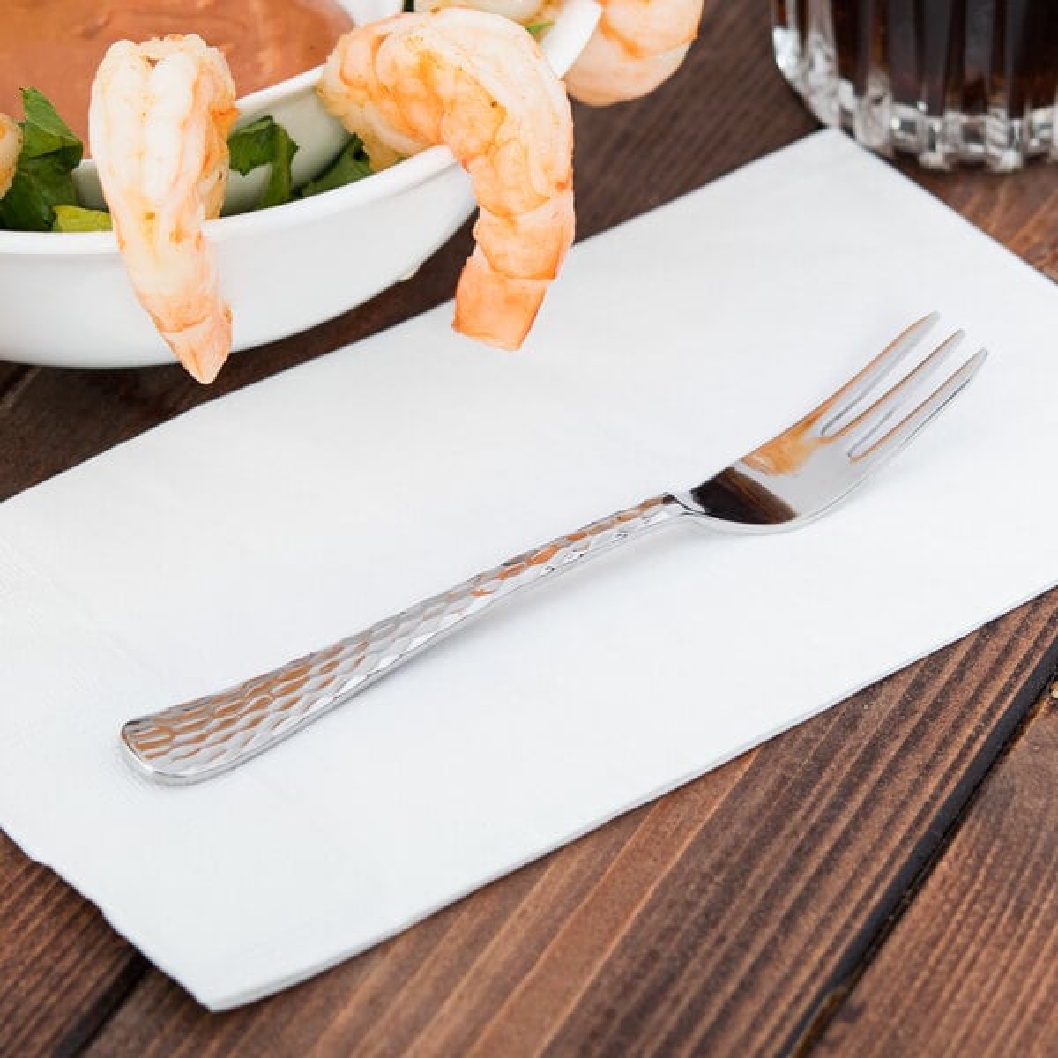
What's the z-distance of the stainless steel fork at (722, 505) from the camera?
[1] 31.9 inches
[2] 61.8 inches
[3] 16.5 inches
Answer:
3
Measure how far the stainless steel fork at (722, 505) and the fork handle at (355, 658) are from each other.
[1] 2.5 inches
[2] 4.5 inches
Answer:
1
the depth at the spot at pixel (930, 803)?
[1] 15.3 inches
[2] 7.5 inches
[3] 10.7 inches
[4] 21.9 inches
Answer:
1
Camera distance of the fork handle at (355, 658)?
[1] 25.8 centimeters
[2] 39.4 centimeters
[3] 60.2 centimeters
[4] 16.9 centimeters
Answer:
2
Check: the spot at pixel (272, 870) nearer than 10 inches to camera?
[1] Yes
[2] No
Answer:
2
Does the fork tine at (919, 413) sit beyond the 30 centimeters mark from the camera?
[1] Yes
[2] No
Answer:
1
